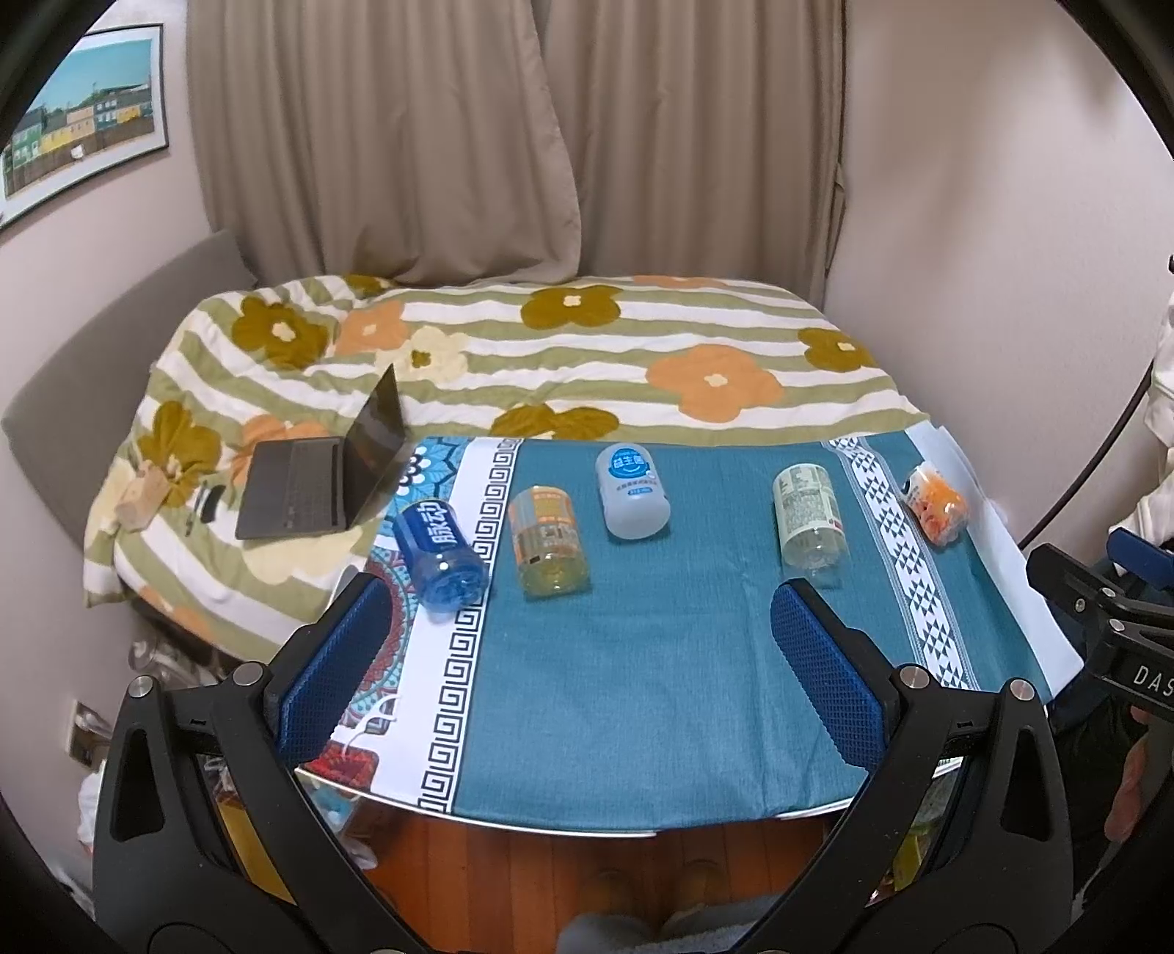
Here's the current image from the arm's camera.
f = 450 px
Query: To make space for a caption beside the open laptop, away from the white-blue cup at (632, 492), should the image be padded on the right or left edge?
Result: left
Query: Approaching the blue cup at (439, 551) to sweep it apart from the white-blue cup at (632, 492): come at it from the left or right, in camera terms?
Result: right
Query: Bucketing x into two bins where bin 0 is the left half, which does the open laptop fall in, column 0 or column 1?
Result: column 0
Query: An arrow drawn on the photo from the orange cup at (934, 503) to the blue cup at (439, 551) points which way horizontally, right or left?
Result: left
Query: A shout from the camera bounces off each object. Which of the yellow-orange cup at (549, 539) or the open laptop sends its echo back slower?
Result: the open laptop
